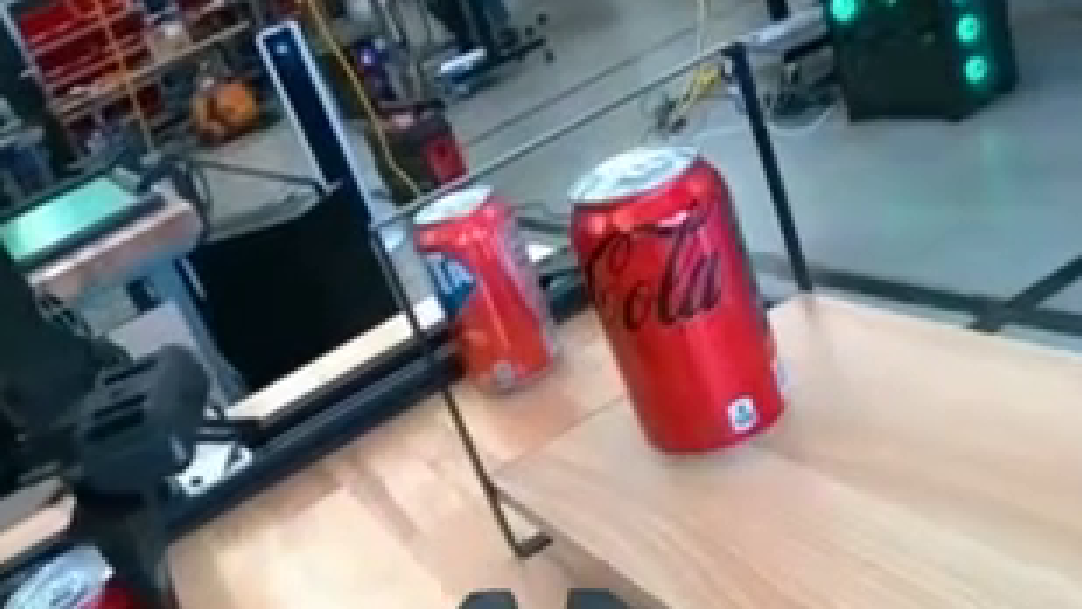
the red can at 663,257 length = 12.7 cm
width across the red can at 663,257 = 6.2 cm
distance from the silver lid at 639,169 to the red can at 663,257 = 3.9 cm
